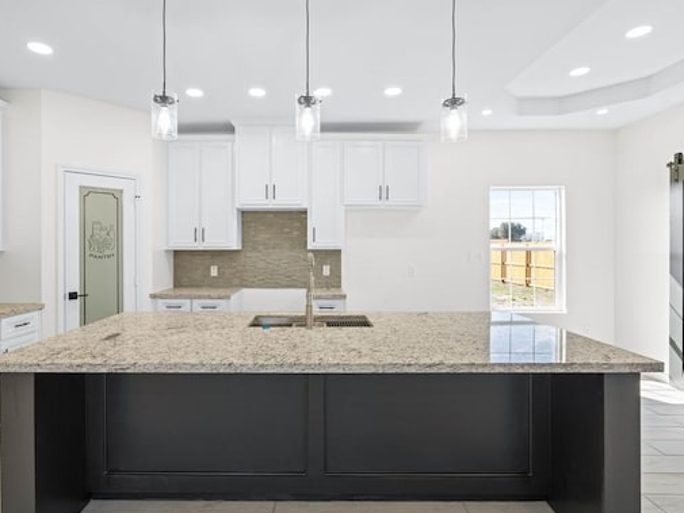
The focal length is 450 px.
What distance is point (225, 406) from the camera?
7.25ft

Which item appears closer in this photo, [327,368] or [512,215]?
[327,368]

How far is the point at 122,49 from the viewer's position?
2.91m

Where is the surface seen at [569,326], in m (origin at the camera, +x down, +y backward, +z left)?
(0.80, -5.33, -2.58)

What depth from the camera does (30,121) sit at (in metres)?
3.50

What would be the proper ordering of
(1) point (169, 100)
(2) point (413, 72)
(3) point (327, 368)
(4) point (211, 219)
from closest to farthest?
(3) point (327, 368) < (1) point (169, 100) < (2) point (413, 72) < (4) point (211, 219)

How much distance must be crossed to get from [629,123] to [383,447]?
15.0 ft

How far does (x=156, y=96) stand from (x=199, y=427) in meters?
1.66

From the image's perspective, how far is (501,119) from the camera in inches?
188

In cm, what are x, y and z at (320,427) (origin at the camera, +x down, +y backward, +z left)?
(85, -224, 11)

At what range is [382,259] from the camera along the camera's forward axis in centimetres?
517

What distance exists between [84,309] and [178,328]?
82.3 inches

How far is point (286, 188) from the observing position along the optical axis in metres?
4.64

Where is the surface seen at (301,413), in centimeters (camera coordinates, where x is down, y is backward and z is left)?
(79, -225, 21)

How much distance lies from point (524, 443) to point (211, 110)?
3756mm

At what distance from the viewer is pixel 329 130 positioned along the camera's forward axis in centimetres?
500

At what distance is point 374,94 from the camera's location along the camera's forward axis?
12.9 ft

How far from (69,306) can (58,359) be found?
2.39 m

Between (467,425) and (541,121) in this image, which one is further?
(541,121)

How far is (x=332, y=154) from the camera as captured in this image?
4.69 m

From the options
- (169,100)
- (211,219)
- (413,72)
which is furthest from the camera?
(211,219)

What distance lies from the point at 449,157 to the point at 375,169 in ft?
3.27

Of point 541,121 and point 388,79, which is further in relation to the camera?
point 541,121
